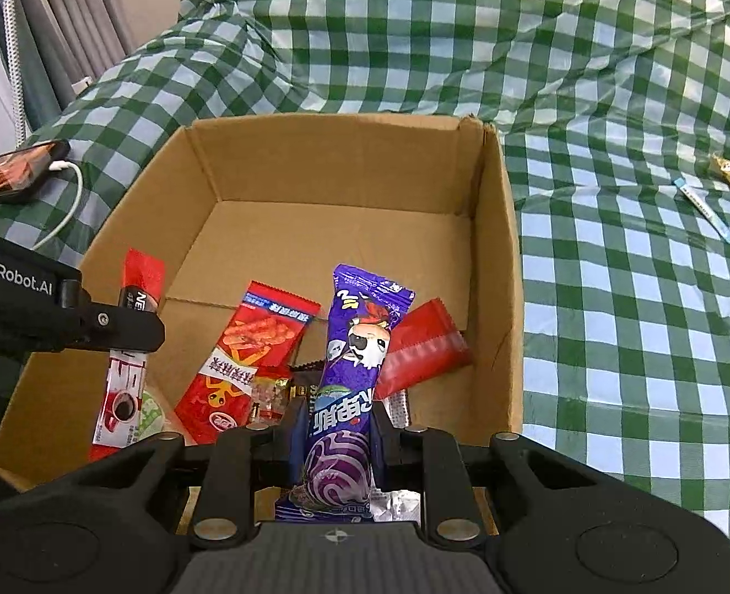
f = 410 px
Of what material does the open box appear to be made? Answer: The open box appears to be made of brown cardboard.
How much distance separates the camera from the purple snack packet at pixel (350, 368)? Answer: 0.135m
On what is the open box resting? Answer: The open box is resting on a green and white checked cloth.
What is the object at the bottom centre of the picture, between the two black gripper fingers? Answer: It is a purple snack packet with a cartoon cow printed on it.
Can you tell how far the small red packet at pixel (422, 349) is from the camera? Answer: 0.273m
